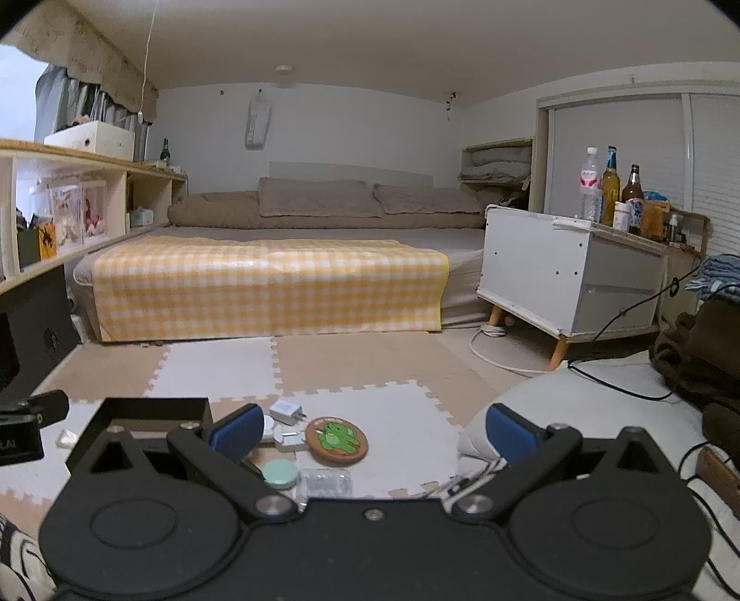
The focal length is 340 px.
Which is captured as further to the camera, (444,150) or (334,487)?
(444,150)

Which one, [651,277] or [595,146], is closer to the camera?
[651,277]

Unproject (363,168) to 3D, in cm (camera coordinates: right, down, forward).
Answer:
(-9.8, -102.0, 217.1)

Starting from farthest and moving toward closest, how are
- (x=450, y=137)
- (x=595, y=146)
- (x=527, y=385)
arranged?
(x=450, y=137), (x=595, y=146), (x=527, y=385)

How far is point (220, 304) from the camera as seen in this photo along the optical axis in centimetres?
80.2

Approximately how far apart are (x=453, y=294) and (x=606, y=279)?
1.509 feet

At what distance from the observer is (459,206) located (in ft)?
7.02

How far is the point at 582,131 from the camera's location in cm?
133.5

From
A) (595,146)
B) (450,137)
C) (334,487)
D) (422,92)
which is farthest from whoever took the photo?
(450,137)

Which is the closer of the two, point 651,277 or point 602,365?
point 602,365

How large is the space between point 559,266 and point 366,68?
170.0 cm

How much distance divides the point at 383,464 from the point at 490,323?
0.68m

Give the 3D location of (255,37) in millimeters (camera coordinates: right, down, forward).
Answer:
(-598, -1381, 1179)

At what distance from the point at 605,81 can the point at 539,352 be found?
4.599ft

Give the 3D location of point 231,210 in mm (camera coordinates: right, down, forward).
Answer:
(-808, -603, 1710)

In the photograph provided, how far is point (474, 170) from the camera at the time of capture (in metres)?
2.22

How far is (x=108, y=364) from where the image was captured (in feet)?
2.12

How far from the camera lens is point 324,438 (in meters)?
0.49

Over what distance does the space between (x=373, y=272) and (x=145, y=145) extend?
1.96 meters

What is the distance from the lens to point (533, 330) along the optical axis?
1062 mm

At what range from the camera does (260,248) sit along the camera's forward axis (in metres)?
0.88

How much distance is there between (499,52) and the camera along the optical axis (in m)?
1.24

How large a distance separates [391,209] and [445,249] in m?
1.09
